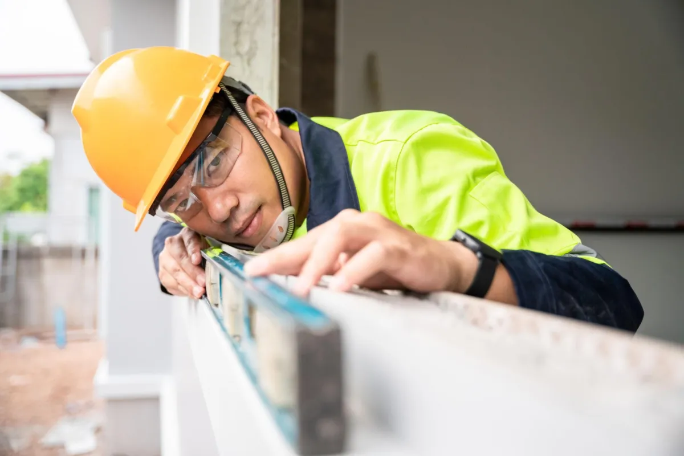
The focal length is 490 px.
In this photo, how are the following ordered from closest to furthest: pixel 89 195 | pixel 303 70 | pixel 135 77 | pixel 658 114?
pixel 135 77, pixel 303 70, pixel 658 114, pixel 89 195

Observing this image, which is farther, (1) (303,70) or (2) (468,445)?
(1) (303,70)

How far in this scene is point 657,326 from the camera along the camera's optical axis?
482cm

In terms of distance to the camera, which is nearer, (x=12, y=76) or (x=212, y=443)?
(x=212, y=443)

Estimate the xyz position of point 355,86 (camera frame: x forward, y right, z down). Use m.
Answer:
(3.99, 0.11, -1.16)

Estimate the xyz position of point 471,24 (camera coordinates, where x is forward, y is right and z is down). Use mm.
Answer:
(4227, 1120, -1761)

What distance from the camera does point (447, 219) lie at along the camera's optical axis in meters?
1.24

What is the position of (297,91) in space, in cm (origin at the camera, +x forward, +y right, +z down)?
(260, -24, -73)

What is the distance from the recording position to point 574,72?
4496mm

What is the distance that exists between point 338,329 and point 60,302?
41.0 ft

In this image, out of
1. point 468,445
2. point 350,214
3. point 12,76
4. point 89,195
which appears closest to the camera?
point 468,445

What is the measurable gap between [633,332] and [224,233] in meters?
1.14

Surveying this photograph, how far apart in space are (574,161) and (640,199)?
0.86 metres

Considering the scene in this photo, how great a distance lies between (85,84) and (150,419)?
306cm

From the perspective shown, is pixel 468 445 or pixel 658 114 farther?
pixel 658 114

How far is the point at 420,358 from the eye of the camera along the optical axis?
0.36 metres

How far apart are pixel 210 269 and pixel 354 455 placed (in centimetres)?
78

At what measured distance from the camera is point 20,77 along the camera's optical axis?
1107 centimetres

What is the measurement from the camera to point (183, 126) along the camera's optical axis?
4.84 ft

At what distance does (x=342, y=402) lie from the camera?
36 centimetres

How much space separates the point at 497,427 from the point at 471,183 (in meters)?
1.02

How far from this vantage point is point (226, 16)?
208 centimetres

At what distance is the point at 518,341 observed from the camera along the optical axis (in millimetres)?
357
